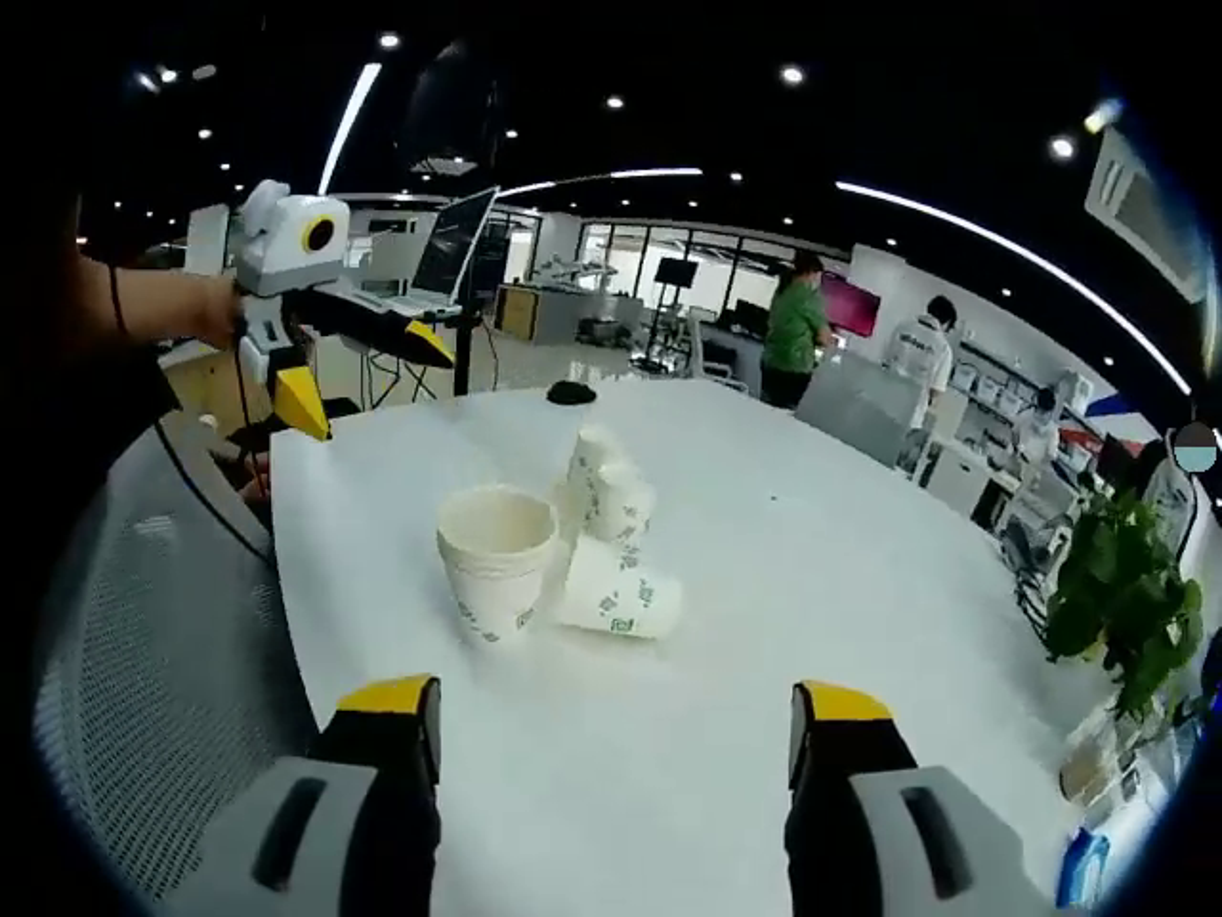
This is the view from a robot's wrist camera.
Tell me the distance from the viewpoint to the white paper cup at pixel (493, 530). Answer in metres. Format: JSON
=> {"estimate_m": 0.266}
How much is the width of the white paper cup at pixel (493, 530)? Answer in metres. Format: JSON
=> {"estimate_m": 0.061}
